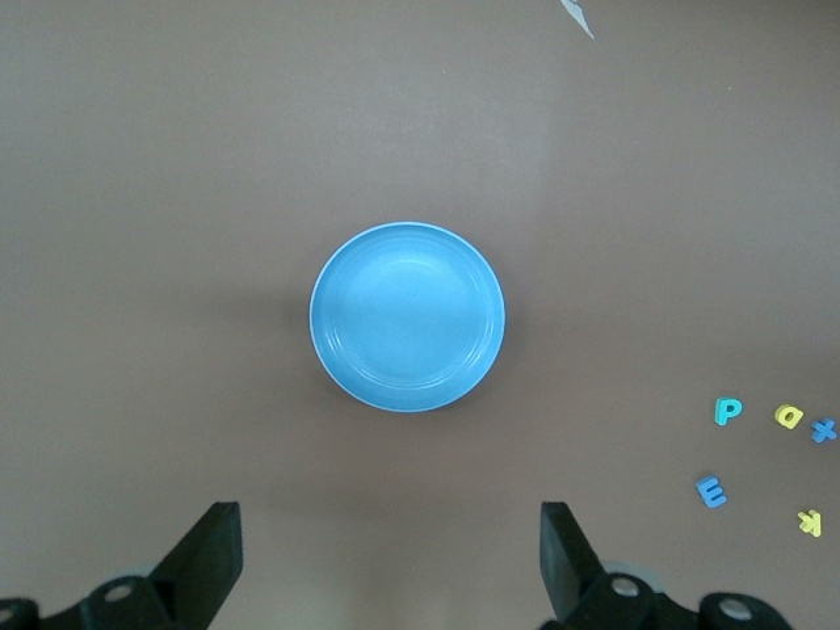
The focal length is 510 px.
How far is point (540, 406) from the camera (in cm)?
56.8
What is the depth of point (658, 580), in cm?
62.2
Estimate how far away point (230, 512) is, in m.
0.156
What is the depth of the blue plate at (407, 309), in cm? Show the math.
Real size ≈ 19.7 cm
Edge pixels: (310, 316), (504, 316)
Size in the image = 504 − 310 = 194 px
Depth = focal length × real size ÷ size in the image = 510 × 19.7 ÷ 194 = 51.8 cm
